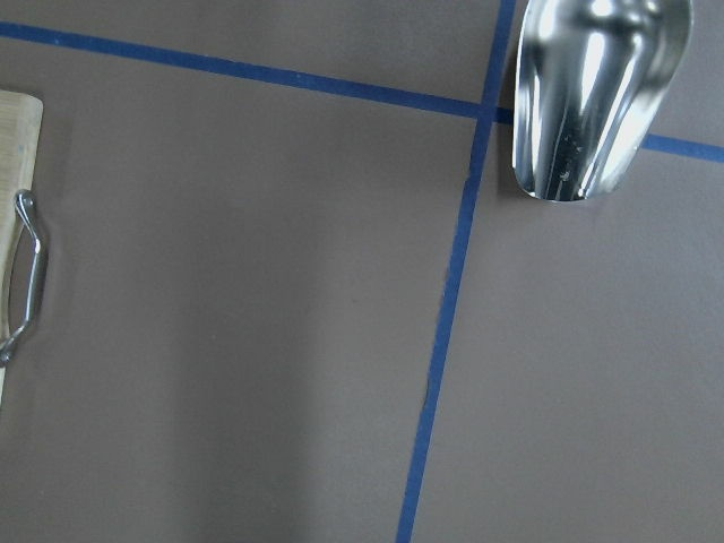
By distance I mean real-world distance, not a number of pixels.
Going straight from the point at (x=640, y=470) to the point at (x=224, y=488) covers 0.29 metres.
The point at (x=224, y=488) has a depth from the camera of 0.37 metres.
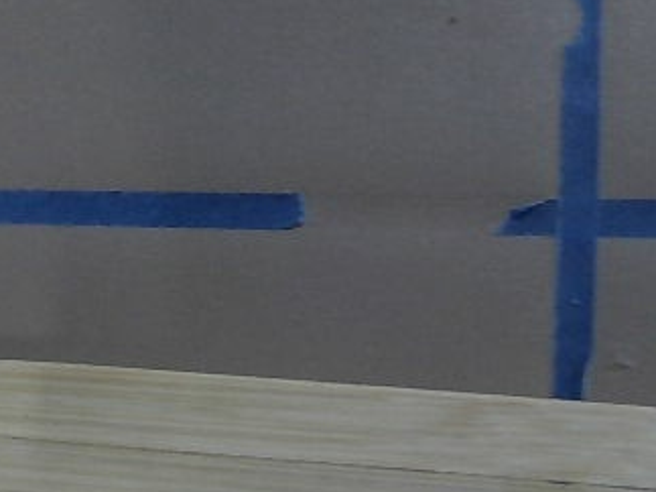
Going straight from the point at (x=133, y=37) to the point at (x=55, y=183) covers 0.05 metres.
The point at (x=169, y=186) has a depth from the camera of 0.27 metres.
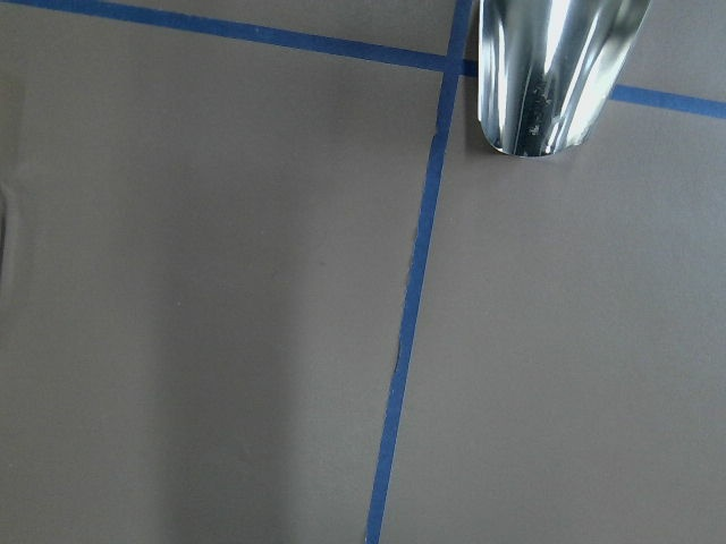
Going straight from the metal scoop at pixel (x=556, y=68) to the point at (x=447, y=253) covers 0.13 metres.
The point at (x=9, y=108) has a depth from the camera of 0.34 metres.
